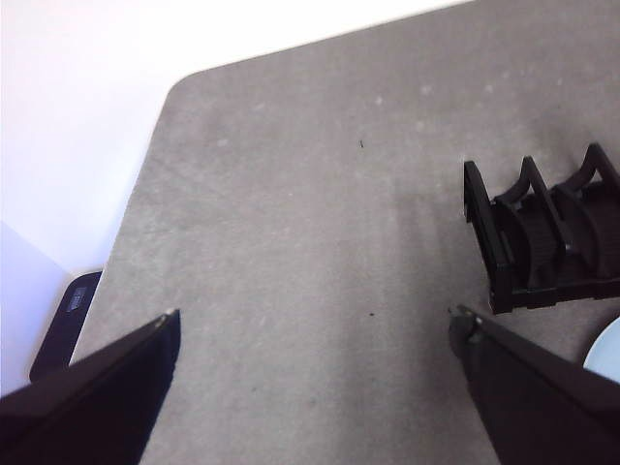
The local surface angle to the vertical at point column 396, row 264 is 90 degrees.
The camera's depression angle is 49 degrees.
